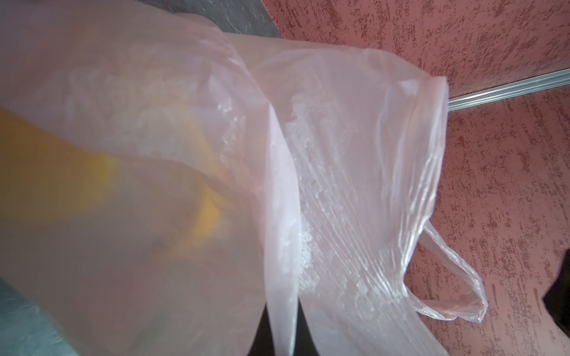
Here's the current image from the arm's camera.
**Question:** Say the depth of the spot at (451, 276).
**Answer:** 67.5 centimetres

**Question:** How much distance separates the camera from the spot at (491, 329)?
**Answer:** 60.2 centimetres

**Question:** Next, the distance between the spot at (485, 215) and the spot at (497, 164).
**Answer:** 16.9 centimetres

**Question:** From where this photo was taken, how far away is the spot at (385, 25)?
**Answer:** 49.6 centimetres

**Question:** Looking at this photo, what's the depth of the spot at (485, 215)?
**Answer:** 66.6 centimetres

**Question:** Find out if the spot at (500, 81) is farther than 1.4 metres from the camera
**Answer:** no

